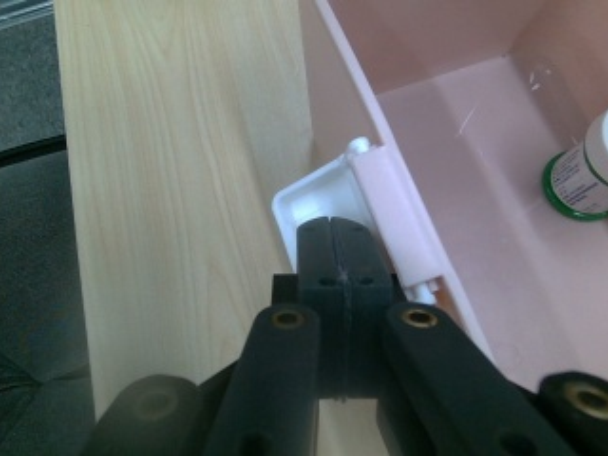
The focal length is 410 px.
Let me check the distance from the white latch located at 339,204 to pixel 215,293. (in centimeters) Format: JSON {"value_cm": 13.1}
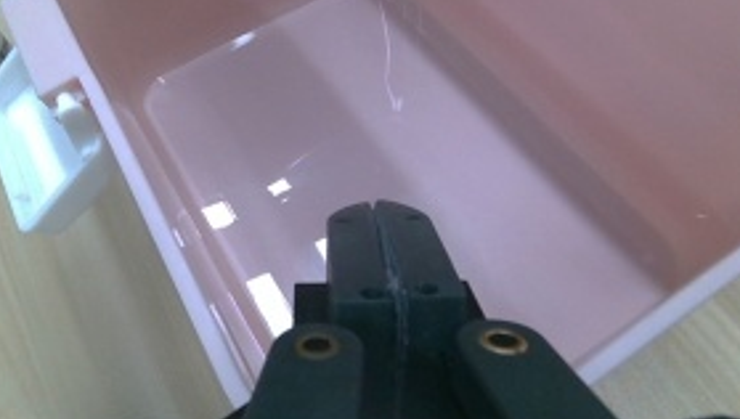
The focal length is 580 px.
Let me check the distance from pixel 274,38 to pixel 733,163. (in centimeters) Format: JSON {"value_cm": 19.7}
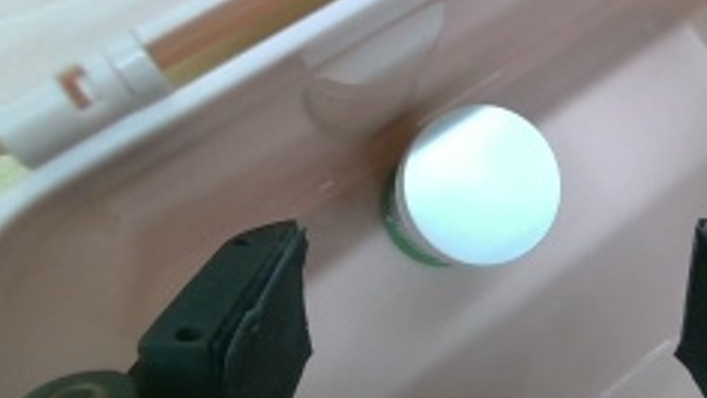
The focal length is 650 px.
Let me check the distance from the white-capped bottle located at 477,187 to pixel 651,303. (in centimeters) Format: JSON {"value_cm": 10.0}
